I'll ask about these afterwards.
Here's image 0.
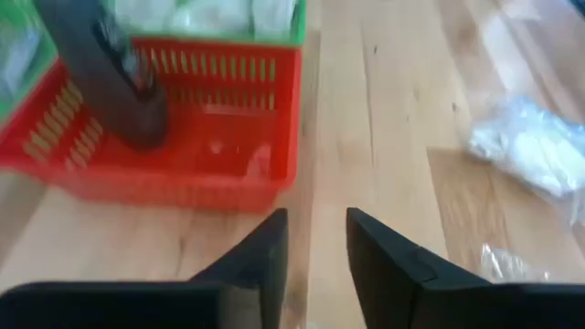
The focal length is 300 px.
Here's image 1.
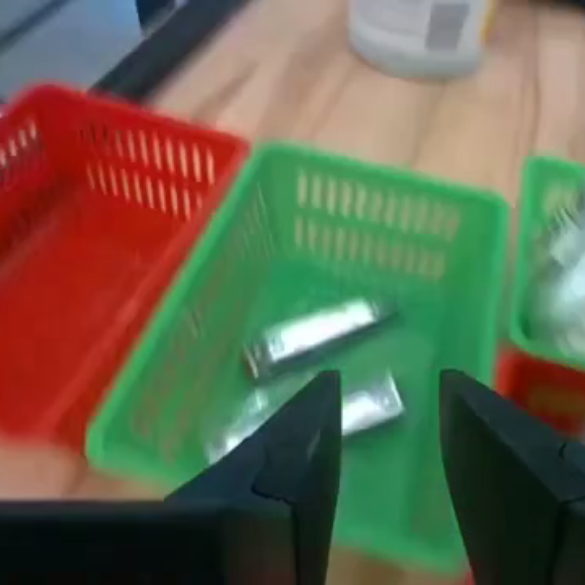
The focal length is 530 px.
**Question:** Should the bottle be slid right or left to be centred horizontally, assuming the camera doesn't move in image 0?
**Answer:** Right

